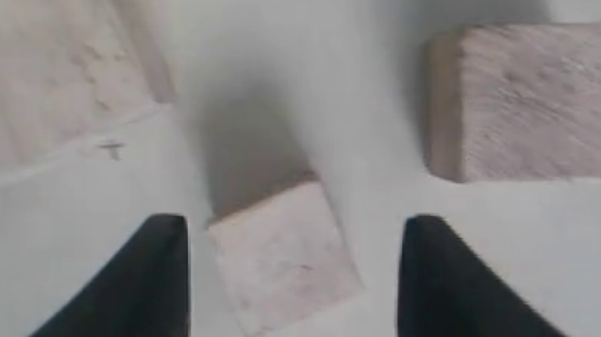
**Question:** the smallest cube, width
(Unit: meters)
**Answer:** about 0.038m

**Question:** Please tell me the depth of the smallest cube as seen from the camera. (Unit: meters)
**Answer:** about 0.236m

